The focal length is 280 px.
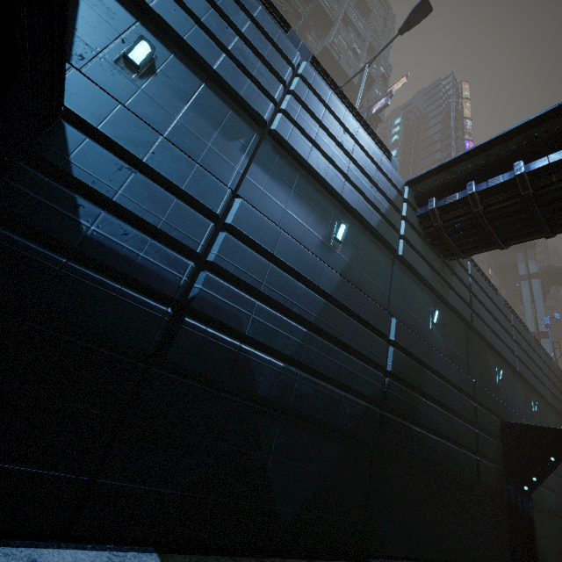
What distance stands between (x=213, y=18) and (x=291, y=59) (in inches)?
100

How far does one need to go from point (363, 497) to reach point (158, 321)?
6.29 m

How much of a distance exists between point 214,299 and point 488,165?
10342 millimetres

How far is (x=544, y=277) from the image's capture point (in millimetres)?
51469

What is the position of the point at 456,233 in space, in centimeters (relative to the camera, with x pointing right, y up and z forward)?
(673, 184, 1079)

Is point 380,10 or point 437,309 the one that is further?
point 380,10

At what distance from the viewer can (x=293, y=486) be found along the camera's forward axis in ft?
18.2

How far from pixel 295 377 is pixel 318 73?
33.4 feet

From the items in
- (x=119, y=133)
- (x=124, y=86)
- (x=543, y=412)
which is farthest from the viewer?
(x=543, y=412)

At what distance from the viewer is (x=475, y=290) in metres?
13.9

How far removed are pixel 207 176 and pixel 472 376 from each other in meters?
13.1

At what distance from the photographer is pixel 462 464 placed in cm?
941

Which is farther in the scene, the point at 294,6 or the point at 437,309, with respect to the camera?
the point at 294,6

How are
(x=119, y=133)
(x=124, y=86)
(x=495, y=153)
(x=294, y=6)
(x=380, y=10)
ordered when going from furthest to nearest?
(x=380, y=10), (x=294, y=6), (x=495, y=153), (x=124, y=86), (x=119, y=133)

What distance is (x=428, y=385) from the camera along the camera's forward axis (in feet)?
30.1

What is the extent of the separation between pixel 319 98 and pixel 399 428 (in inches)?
397

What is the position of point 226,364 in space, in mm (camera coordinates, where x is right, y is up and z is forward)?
(-973, -1486, 4980)

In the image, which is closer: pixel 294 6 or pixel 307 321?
pixel 307 321

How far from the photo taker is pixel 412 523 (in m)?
7.52

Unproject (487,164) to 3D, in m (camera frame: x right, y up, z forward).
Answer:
(7.08, 3.98, 9.62)

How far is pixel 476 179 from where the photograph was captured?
996 centimetres

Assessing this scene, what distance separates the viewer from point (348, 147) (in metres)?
9.20

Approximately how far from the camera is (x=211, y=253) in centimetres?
534
